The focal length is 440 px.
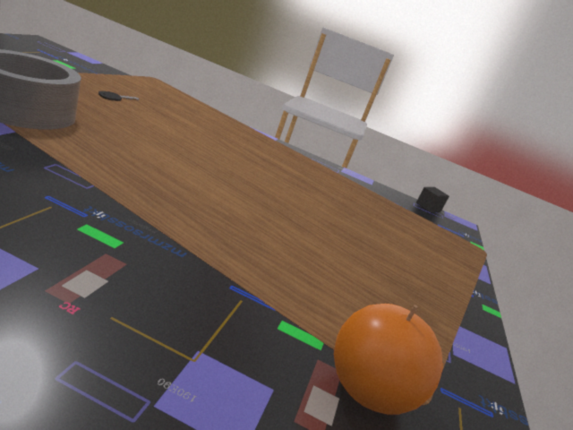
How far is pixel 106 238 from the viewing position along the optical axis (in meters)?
0.331

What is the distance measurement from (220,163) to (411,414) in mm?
355

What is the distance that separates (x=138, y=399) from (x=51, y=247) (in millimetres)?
135

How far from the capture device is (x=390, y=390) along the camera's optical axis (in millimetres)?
237

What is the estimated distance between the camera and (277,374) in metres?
0.269

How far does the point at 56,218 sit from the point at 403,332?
259 millimetres

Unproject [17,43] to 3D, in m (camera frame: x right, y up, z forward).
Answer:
(-0.412, 0.263, 0.692)

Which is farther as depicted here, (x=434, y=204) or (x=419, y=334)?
(x=434, y=204)

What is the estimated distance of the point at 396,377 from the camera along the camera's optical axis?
9.29 inches

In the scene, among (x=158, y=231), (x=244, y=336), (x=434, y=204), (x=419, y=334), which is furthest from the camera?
(x=434, y=204)

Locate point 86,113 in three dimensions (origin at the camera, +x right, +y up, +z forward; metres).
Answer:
(-0.237, 0.121, 0.534)

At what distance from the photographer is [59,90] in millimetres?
450

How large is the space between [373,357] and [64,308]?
0.585 ft

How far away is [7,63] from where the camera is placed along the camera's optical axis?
482mm

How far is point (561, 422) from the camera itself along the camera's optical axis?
1.490 m

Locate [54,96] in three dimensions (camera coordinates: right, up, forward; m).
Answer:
(-0.231, 0.118, 0.448)

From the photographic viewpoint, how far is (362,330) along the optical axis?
0.252 meters

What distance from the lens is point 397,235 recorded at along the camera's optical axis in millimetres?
519

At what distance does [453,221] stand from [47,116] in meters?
0.524

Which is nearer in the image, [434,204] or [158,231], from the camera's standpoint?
[158,231]

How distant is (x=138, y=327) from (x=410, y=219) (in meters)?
0.409

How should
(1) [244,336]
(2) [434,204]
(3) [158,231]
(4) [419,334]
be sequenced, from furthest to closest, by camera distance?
(2) [434,204] → (3) [158,231] → (1) [244,336] → (4) [419,334]
